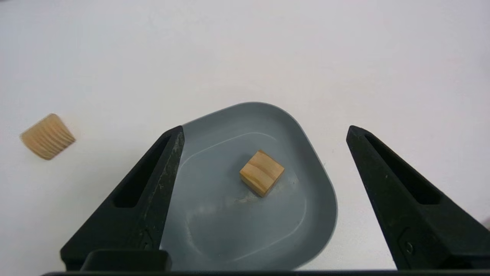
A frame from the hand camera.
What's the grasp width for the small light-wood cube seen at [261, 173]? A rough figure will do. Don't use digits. three centimetres
